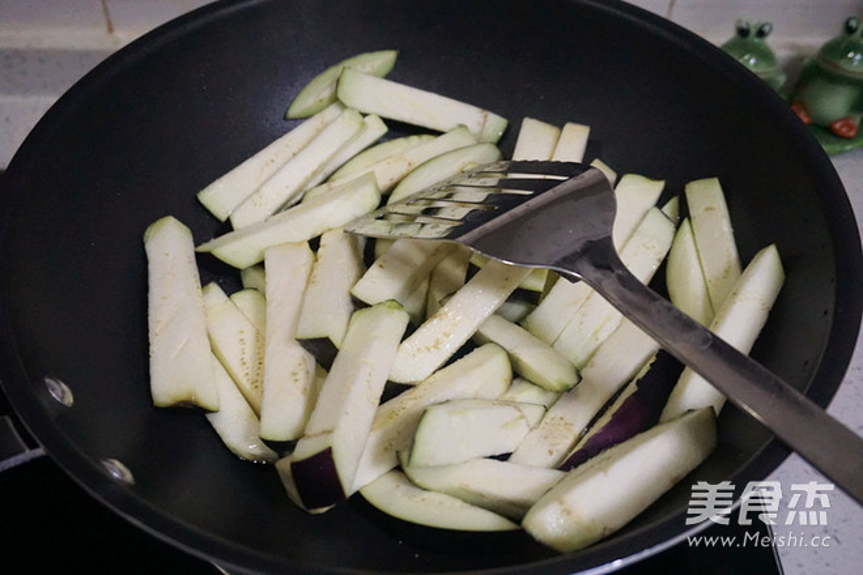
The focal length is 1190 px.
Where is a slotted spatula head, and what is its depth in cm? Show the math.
Position in the image: (505, 211)
Opposite edges: (345, 226), (615, 205)
Size in the image = sqrt((615 - 345)**2 + (226 - 205)**2) = 271 px
True size ~ 10.0 cm
Depth = focal length * true size / size in the image = 1190 * 10.0 / 271 = 43.9 cm
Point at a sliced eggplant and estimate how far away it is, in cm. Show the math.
Position in the image: (348, 407)
Opposite edges: (309, 506), (387, 302)
Size in the image = sqrt((387 - 309)**2 + (506 - 302)**2) = 218 px
True size ~ 7.5 cm
Depth = focal length * true size / size in the image = 1190 * 7.5 / 218 = 40.9 cm
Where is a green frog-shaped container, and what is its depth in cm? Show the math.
Position in the image: (756, 51)
Opposite edges: (735, 22), (779, 88)
Size in the image = sqrt((779 - 735)**2 + (88 - 22)**2) = 79 px
True size ~ 3.8 cm
Depth = focal length * true size / size in the image = 1190 * 3.8 / 79 = 57.2 cm
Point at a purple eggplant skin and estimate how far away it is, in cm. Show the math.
Position in the image: (633, 410)
Opposite edges: (568, 469), (679, 362)
Size in the image = sqrt((679 - 568)**2 + (469 - 362)**2) = 154 px
True size ~ 5.5 cm
Depth = focal length * true size / size in the image = 1190 * 5.5 / 154 = 42.5 cm
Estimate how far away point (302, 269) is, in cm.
47.2
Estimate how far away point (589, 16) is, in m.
0.51
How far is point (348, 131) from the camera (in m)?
0.52
